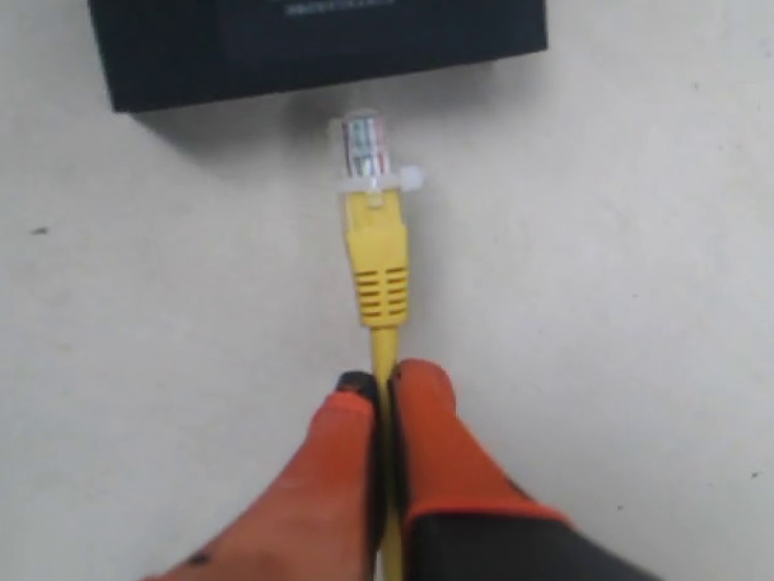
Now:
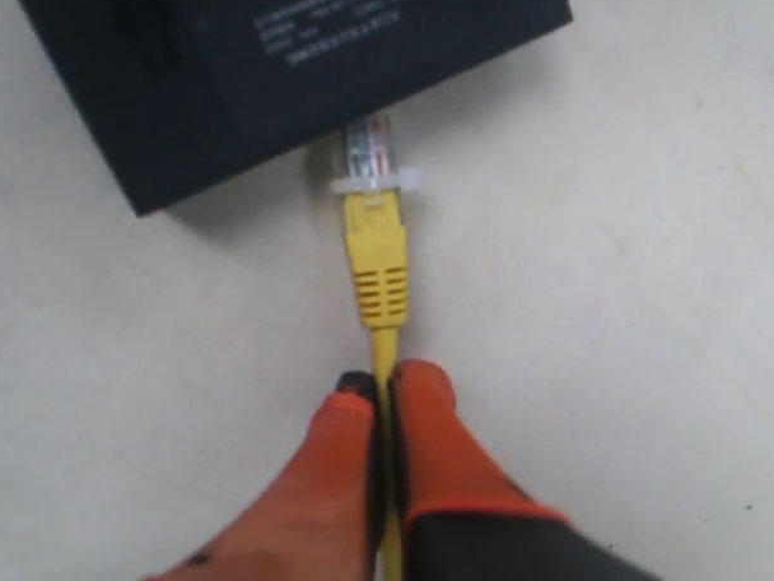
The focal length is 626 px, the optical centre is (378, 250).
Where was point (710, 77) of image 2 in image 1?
[709, 65]
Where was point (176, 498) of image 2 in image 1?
[222, 450]
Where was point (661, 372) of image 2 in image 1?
[667, 343]
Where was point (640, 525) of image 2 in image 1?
[651, 489]
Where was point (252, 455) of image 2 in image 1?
[289, 412]
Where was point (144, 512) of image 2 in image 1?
[194, 462]
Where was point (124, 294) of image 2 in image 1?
[176, 266]
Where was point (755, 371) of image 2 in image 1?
[760, 344]
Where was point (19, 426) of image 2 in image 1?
[87, 381]
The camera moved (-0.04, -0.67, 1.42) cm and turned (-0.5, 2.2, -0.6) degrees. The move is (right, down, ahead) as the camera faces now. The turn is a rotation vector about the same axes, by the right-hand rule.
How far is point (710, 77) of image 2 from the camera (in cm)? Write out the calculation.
Same point in image 1: (709, 65)
Lens distortion: small
Corrected for the turn = (709, 65) rotated by (0.5, -2.2, 0.6) degrees = (682, 66)
Shift in x = 682 - 710 = -28 px
Pixels from centre = 682 - 378 = 304 px
Depth = (focal length * move right - pixels from centre * move ahead) / shift = (626 * (-0.04) - 304 * 1.42) / (-28) = (-25.04 - 431.68) / (-28) = -456.72 / (-28) = 16.3 cm
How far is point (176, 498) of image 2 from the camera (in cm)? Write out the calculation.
Same point in image 1: (222, 450)
Lens distortion: small
Corrected for the turn = (222, 450) rotated by (0.5, -2.2, 0.6) degrees = (195, 444)
Shift in y = 444 - 498 = -54 px
Pixels from centre = 444 - 250 = 194 px
Depth = (focal length * move down - pixels from centre * move ahead) / shift = (626 * (-0.67) - 194 * 1.42) / (-54) = (-419.42 - 275.48) / (-54) = -694.9 / (-54) = 12.9 cm
